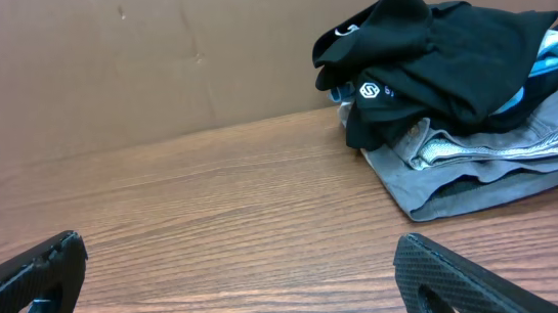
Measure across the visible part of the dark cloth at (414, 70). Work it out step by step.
Real size ≈ 22.3 cm
Opposite edges: (313, 48), (515, 92)
Size in the image = √((515 − 313)² + (92 − 48)²) = 207 px
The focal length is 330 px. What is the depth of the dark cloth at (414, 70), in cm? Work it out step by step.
Distance = focal length × real size / size in the image = 330 × 22.3 / 207 = 35.6 cm
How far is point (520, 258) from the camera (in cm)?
27.2
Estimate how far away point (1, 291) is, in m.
0.063
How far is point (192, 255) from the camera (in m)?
0.364
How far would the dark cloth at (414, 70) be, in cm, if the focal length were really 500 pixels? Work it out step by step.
Distance = focal length × real size / size in the image = 500 × 22.3 / 207 = 53.9 cm
